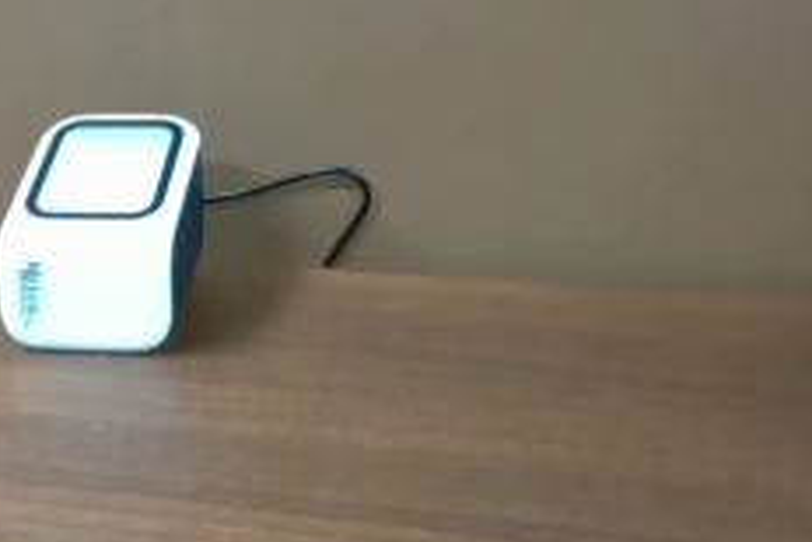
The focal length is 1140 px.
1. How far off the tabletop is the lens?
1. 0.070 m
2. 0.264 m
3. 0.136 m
2. 0.264 m
